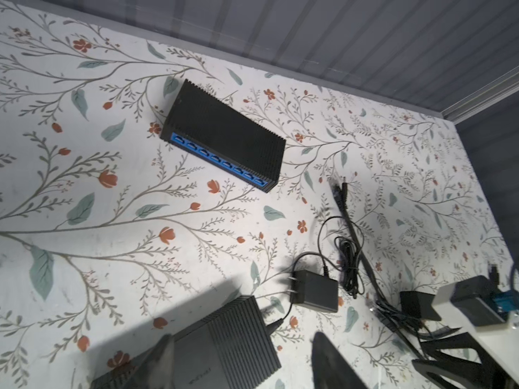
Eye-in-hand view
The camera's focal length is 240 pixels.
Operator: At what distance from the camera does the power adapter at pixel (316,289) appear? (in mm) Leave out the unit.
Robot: 263
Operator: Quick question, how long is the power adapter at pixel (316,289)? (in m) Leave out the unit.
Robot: 0.054
